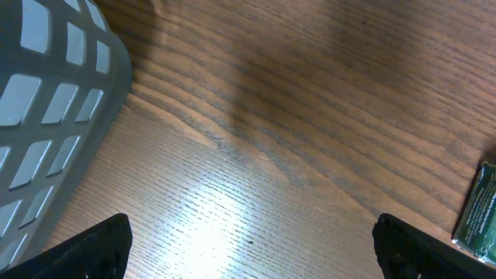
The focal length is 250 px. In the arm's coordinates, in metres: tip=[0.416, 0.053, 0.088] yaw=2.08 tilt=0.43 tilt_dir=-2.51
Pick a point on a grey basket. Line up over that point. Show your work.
Grey basket: pixel (66, 64)
Where the gripper would land: (257, 180)
Error right in the picture ≈ -0.090 m
Error up in the picture ≈ 0.069 m
Picture right, in the arm's axes = (cos(yaw), sin(yaw)) = (cos(2.08), sin(2.08)) = (-0.487, 0.873)
Picture up, in the arm's axes = (-sin(yaw), cos(yaw)) = (-0.873, -0.487)
Move = error right × picture right + error up × picture up = -0.090 × (-0.487, 0.873) + 0.069 × (-0.873, -0.487) = (-0.016, -0.112) m
New position = tip + move = (0.416, 0.053) + (-0.016, -0.112) = (0.400, -0.059) m
Distance to move = √((-0.016)² + (-0.112)²) = 0.113 m
Lined up to begin with (within 0.02 m)? 0.113 ≥ 0.02, so no
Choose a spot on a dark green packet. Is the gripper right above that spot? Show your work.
Dark green packet: pixel (474, 237)
Where the gripper would land: (257, 180)
Error right in the picture ≈ 0.150 m
Error up in the picture ≈ -0.035 m
Picture right, in the arm's axes = (cos(yaw), sin(yaw)) = (cos(2.08), sin(2.08)) = (-0.487, 0.873)
Picture up, in the arm's axes = (-sin(yaw), cos(yaw)) = (-0.873, -0.487)
Move = error right × picture right + error up × picture up = 0.150 × (-0.487, 0.873) + (-0.035) × (-0.873, -0.487) = (-0.042, 0.148) m
New position = tip + move = (0.416, 0.053) + (-0.042, 0.148) = (0.374, 0.201) m
Distance to move = √((-0.042)² + 0.148²) = 0.154 m
Lined up (within 0.02 m)? 0.154 ≥ 0.02, so no
